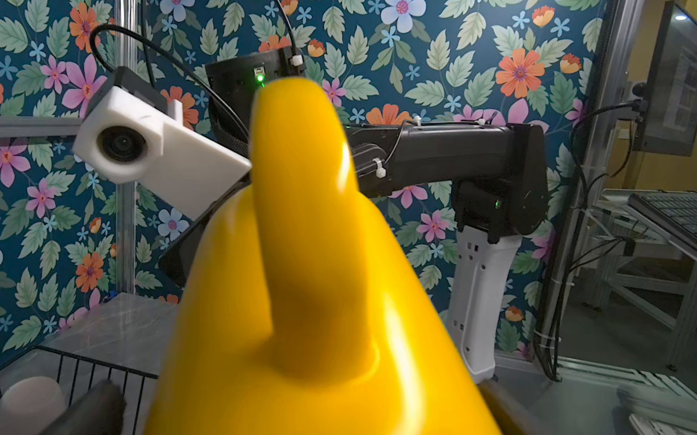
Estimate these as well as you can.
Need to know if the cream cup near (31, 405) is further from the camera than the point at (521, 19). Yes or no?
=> No.
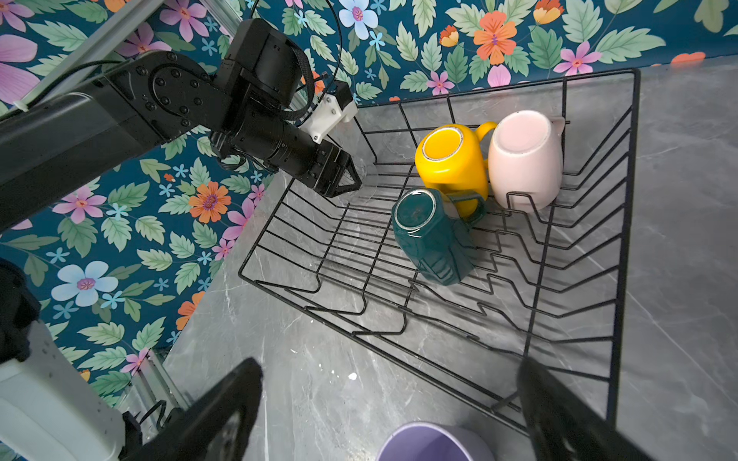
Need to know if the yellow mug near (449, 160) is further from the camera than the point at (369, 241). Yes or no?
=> No.
